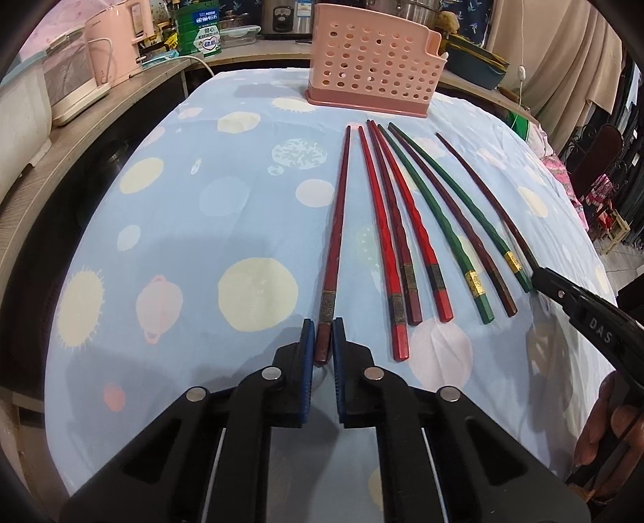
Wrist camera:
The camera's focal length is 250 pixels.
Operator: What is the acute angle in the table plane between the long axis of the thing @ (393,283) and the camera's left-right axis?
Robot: roughly 86°
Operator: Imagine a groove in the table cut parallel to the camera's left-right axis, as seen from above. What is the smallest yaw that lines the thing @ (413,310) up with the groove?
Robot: roughly 85°
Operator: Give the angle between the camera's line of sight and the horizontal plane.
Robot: roughly 59°
